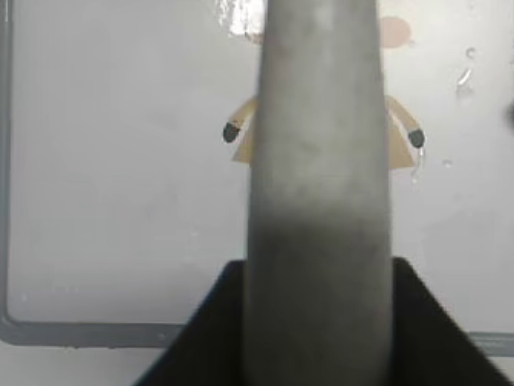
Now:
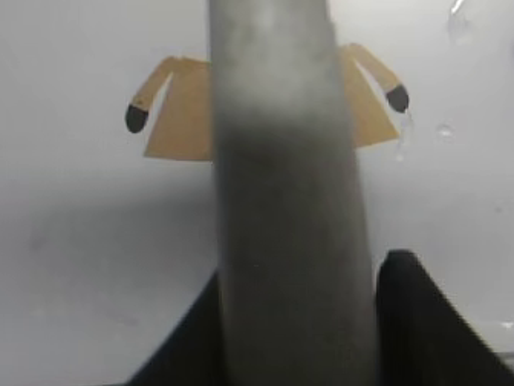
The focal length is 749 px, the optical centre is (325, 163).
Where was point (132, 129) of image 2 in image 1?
[226, 139]
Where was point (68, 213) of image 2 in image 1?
[173, 195]
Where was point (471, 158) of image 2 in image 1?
[465, 186]
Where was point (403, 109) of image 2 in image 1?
[419, 146]
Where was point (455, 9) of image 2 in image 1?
[462, 82]
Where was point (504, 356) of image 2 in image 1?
[476, 335]
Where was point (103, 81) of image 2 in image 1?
[211, 105]
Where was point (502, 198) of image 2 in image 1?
[484, 217]
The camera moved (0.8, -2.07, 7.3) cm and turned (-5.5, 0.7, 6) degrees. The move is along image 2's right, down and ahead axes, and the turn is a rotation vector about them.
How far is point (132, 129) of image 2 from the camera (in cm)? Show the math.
Same point in image 1: (226, 139)
Lens distortion: small
Corrected for the turn = (226, 139) rotated by (5.5, -0.7, -6) degrees = (210, 78)
Disparity in x = 210 - 132 = 78 px
Pixels from centre = 210 - 325 = -115 px
Depth = (focal length × move right - pixels from centre × move ahead) / disparity = (749 × 0.8 - (-115) × 7.3) / 78 = (599.2 - (-839.5)) / 78 = 1438.7 / 78 = 18.4 cm
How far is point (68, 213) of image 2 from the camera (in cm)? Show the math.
Same point in image 1: (173, 195)
Lens distortion: small
Corrected for the turn = (173, 195) rotated by (5.5, -0.7, -6) degrees = (164, 139)
Disparity in x = 164 - 68 = 96 px
Pixels from centre = 164 - 325 = -161 px
Depth = (focal length × move right - pixels from centre × move ahead) / disparity = (749 × 0.8 - (-161) × 7.3) / 96 = (599.2 - (-1175.3)) / 96 = 1774.5 / 96 = 18.5 cm
